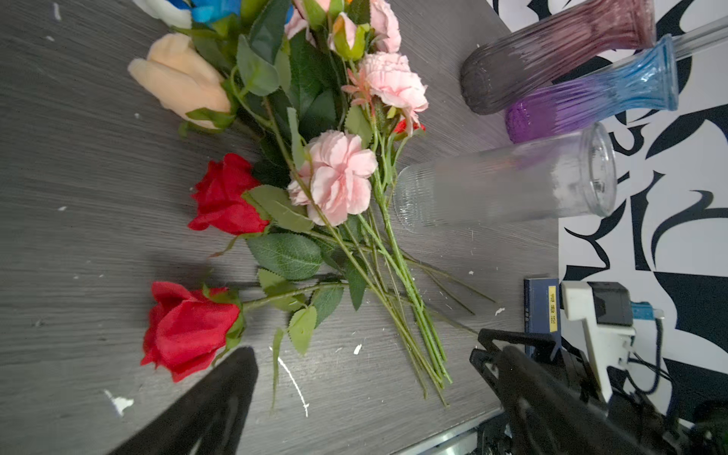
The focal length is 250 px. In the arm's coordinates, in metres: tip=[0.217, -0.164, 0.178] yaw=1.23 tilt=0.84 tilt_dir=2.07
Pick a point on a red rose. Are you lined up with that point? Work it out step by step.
Red rose: at (190, 323)
Spot straight below the gripper: (262, 300)
Gap right in the image ≈ -0.051 m
Gap up in the image ≈ -0.004 m
Image right, in the arm's axes = (cos(yaw), sin(yaw)) = (cos(1.23), sin(1.23)) = (0.334, 0.942)
Image up, in the arm's axes = (-sin(yaw), cos(yaw)) = (-0.942, 0.334)
Move = gap right × image right + gap up × image up = -0.051 × (0.334, 0.942) + (-0.004) × (-0.942, 0.334) = (-0.013, -0.049) m
Target = tip + move = (0.217, -0.164) + (-0.013, -0.049) = (0.204, -0.213) m
Length of the move = √((-0.013)² + (-0.049)²) = 0.051 m
Lined up (within 0.02 m)? 0.051 ≥ 0.02, so no
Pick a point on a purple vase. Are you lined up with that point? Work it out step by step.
Purple vase: at (509, 67)
Spot straight below the gripper: (262, 300)
Gap right in the image ≈ 0.310 m
Gap up in the image ≈ 0.289 m
Image right, in the arm's axes = (cos(yaw), sin(yaw)) = (cos(1.23), sin(1.23)) = (0.334, 0.942)
Image up, in the arm's axes = (-sin(yaw), cos(yaw)) = (-0.942, 0.334)
Move = gap right × image right + gap up × image up = 0.310 × (0.334, 0.942) + 0.289 × (-0.942, 0.334) = (-0.169, 0.389) m
Target = tip + move = (0.217, -0.164) + (-0.169, 0.389) = (0.048, 0.225) m
Length of the move = √((-0.169)² + 0.389²) = 0.424 m
Lined up (within 0.02 m)? 0.424 ≥ 0.02, so no
